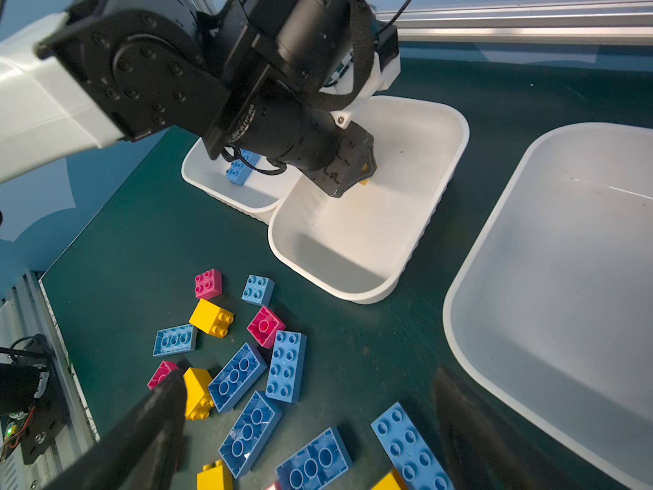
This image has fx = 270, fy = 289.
Estimate from the photo: is the yellow brick at pixel (212, 319) within 10 centimetres of the gripper's fingertips in a straight line?
A) Yes
B) No
=> B
Would the gripper's fingertips need to travel 32 centimetres or less in a straight line to reach the pink lego at pixel (264, 327)?
A) No
B) Yes
=> B
Determine whether the gripper lies to the right or left of the blue brick at pixel (240, 450) in image coordinates.
A) left
B) right
=> B
To reach the blue brick at pixel (240, 450), which vertical direction in the picture must the pink lego at pixel (264, 327) travel?
A) down
B) up
=> A
Would the gripper's fingertips be short of the blue brick at pixel (240, 450) after a 7 centimetres push forward?
A) Yes
B) No
=> A
